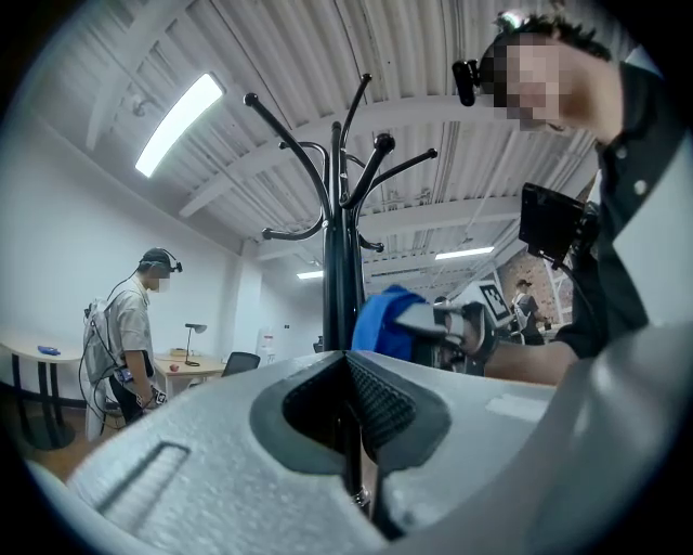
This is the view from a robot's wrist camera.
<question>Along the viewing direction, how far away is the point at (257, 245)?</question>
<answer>3.2 m</answer>
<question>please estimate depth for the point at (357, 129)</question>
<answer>1.2 m</answer>
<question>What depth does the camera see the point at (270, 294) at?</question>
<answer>3.7 m</answer>
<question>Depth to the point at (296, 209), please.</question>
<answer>2.5 m</answer>
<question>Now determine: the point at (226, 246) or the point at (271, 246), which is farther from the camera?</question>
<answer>the point at (271, 246)</answer>
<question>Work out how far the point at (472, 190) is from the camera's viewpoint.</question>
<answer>2.0 m</answer>
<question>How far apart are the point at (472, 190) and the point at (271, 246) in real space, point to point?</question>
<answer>3.7 m</answer>
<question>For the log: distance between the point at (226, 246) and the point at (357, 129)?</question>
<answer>2.8 m</answer>
